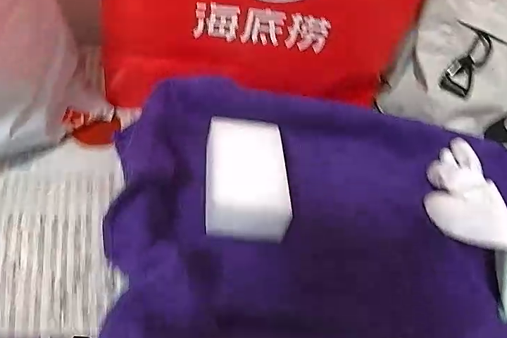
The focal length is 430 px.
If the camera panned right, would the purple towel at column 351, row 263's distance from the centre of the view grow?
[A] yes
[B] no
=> B
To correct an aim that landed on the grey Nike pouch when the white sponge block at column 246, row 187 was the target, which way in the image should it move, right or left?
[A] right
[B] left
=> B
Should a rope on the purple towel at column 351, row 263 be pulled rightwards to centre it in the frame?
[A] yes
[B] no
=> B
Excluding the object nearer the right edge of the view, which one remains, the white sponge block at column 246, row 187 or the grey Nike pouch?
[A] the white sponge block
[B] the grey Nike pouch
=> A
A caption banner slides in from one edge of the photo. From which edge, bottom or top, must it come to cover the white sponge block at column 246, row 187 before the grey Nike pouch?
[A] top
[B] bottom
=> B
